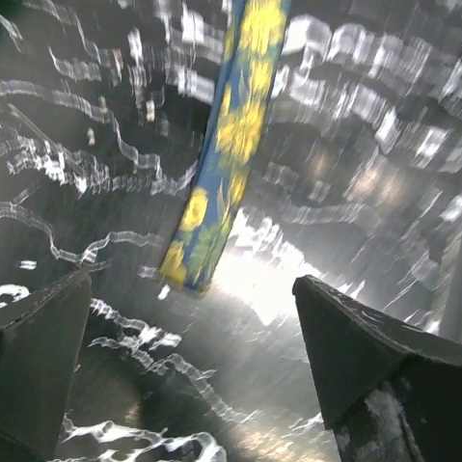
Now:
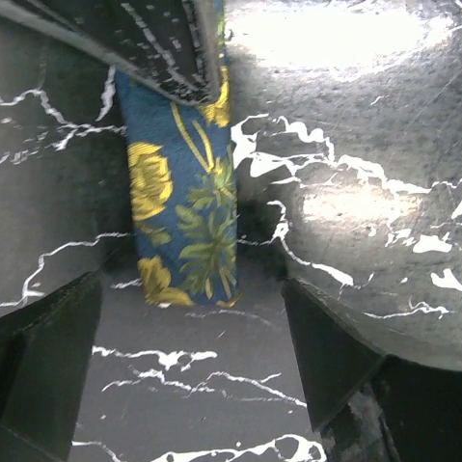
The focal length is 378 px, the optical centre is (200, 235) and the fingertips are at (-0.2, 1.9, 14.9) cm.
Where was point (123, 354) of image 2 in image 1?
[121, 317]
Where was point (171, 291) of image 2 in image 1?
[178, 269]
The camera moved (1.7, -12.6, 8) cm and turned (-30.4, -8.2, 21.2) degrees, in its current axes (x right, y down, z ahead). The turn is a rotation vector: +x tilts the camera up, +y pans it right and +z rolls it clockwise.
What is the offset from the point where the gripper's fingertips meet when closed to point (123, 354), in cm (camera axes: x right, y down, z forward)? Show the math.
Same point in image 1: (121, 317)
Lens distortion: small
With the camera's turn undone = (121, 317) rotated by (30.4, 8.2, -21.2) degrees = (173, 129)
Disparity in y = 129 - 354 = -225 px
Pixels from centre = 129 - 235 = -106 px
Depth = (focal length * move down - pixels from centre * move ahead) / disparity = (378 * (-12.6) - (-106) * 8) / (-225) = (-4762.8 - (-848)) / (-225) = -3914.8 / (-225) = 17.4 cm
Right of the camera = (x - centre x) * depth / focal length = (123 - 200) * 17.4 / 378 = -3.5 cm
Down from the camera = (y - centre y) * depth / focal length = (354 - 235) * 17.4 / 378 = 5.5 cm
From the fingertips = (right, down, depth) - fingertips = (-3.5, 5.5, 17.4) - (-0.2, 1.9, 14.9) = (-3.3, 3.6, 2.5) cm
If I closed now, would that point be between the fingertips? no
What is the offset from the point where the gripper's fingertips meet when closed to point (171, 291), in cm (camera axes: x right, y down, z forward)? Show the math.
Same point in image 1: (178, 269)
Lens distortion: small
With the camera's turn undone = (178, 269) rotated by (30.4, 8.2, -21.2) degrees = (208, 57)
Disparity in y = 57 - 291 = -234 px
Pixels from centre = 57 - 235 = -178 px
Depth = (focal length * move down - pixels from centre * move ahead) / disparity = (378 * (-12.6) - (-178) * 8) / (-234) = (-4762.8 - (-1424)) / (-234) = -3338.8 / (-234) = 14.3 cm
Right of the camera = (x - centre x) * depth / focal length = (171 - 200) * 14.3 / 378 = -1.1 cm
Down from the camera = (y - centre y) * depth / focal length = (291 - 235) * 14.3 / 378 = 2.1 cm
From the fingertips = (right, down, depth) - fingertips = (-1.1, 2.1, 14.3) - (-0.2, 1.9, 14.9) = (-0.9, 0.2, -0.6) cm
If I closed now, would that point be between the fingertips? yes
